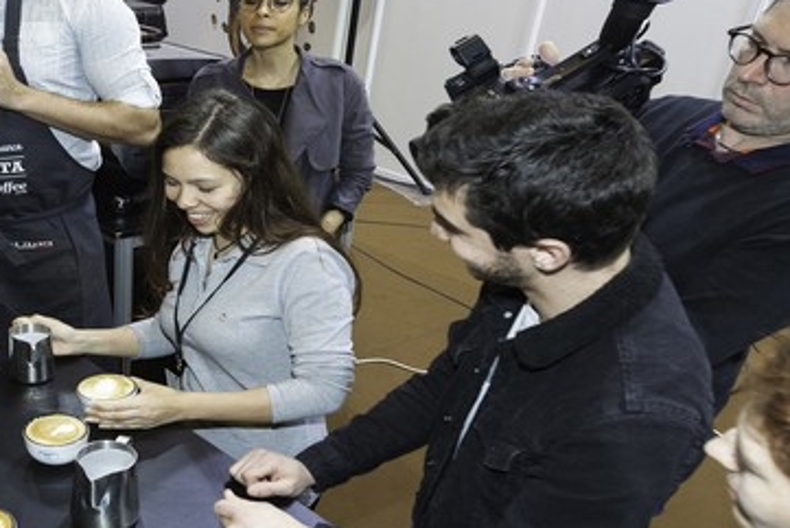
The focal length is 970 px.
Between the camera on shoulder at 585,66 and the barista with microphone at 5,88, how far is it? Round it.
=> ~0.89 m
So how far away from us is the barista with microphone at 5,88 in this picture? Round it.
=> Close to 1.52 m.
Please tell me the depth of the camera on shoulder at 585,66 as seen from the camera. Round it.
=> The camera on shoulder at 585,66 sits about 1.47 m away.
Between the surface at 618,272 and the surface at 594,522, what's the distance? Round it.
=> It comes to 0.24 m.
